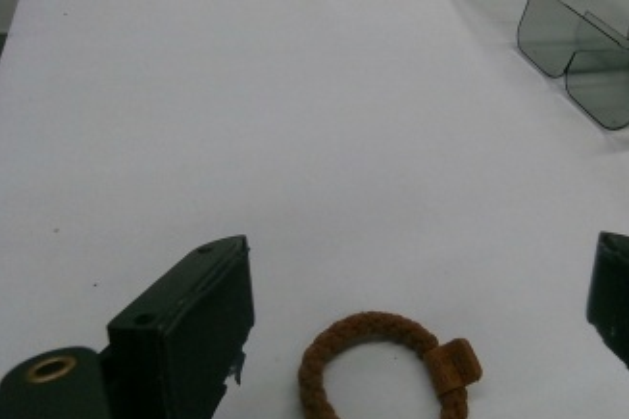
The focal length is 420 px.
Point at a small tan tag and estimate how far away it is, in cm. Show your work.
Location: (452, 364)
Edges: (431, 375), (475, 356)
Size in pixels = √((475 − 431)² + (375 − 356)²) = 48 px
Physical size ≈ 1.6 cm
Distance = focal length × physical size / size in pixels = 420 × 1.6 / 48 = 14.0 cm
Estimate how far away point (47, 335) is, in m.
0.132
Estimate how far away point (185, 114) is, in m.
0.214
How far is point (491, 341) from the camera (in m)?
0.155
